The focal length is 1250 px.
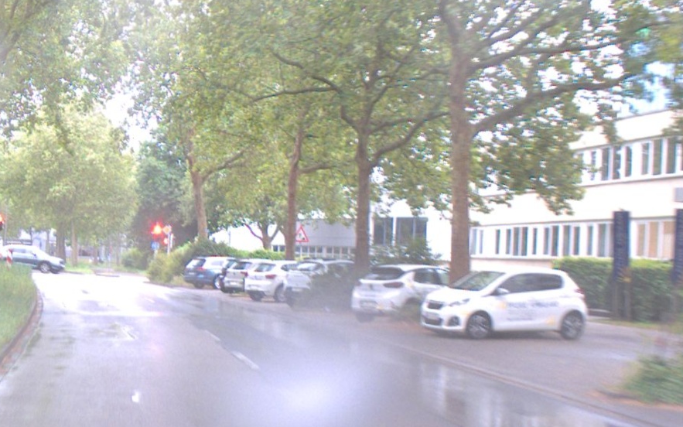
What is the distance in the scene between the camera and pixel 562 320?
27680 millimetres

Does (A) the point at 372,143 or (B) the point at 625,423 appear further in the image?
(A) the point at 372,143

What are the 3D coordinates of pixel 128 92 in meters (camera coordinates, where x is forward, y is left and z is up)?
(58.74, 10.11, 5.50)

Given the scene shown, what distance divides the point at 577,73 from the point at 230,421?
82.6 ft

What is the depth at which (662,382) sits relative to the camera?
1493 centimetres

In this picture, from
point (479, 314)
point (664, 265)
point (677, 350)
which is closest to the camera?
point (677, 350)

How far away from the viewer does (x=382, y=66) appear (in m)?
39.6

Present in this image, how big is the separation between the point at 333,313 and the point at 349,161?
16.8m

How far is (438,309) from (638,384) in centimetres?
1170

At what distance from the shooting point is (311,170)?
54.6 meters

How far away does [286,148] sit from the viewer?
52.8 metres

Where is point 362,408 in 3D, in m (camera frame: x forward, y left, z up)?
(12.78, -0.21, -1.90)

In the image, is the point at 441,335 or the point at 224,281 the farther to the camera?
the point at 224,281

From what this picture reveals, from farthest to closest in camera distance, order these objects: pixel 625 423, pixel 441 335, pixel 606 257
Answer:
1. pixel 606 257
2. pixel 441 335
3. pixel 625 423

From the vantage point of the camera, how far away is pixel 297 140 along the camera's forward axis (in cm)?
4904

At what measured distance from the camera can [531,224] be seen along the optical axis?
5561cm

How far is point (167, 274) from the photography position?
205 feet

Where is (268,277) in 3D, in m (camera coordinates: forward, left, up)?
(44.55, 2.63, -2.17)

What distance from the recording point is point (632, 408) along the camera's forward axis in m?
13.8

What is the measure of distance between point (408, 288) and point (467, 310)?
3.98 m

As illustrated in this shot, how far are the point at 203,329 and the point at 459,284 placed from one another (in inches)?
244

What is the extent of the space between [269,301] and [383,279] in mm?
8625

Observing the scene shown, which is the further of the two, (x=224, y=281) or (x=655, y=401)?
(x=224, y=281)
